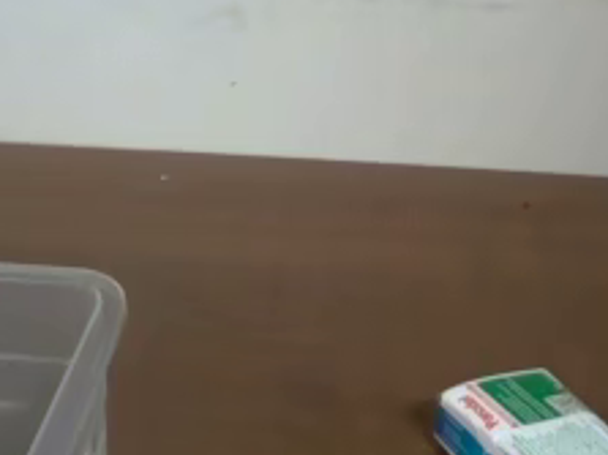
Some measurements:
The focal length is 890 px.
| the surface at 175,271 distance from lens (metres) | 0.49 |
| range to the surface at 94,363 (metres) | 0.25 |
| the surface at 287,352 distance from viewpoint (metres) | 0.42 |
